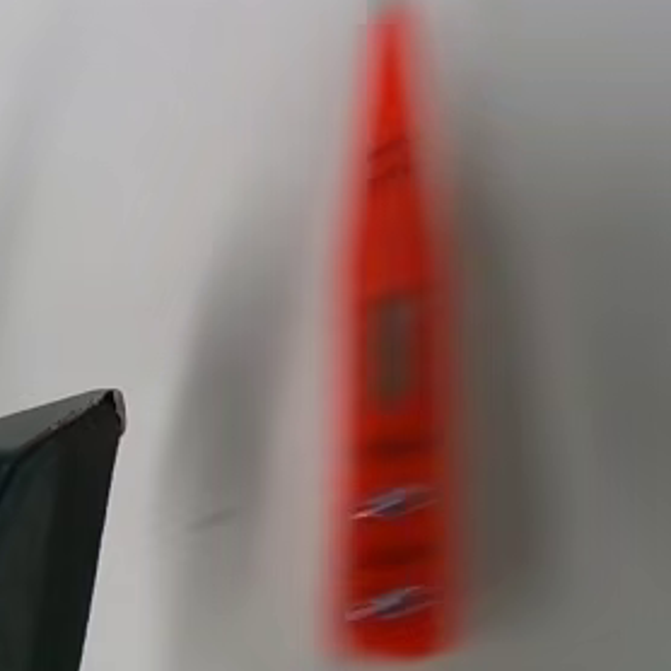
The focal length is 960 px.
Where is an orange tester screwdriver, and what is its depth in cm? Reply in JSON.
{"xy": [397, 594], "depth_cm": 12.6}
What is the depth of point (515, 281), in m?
0.14
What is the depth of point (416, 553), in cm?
12.7
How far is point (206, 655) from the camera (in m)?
0.13
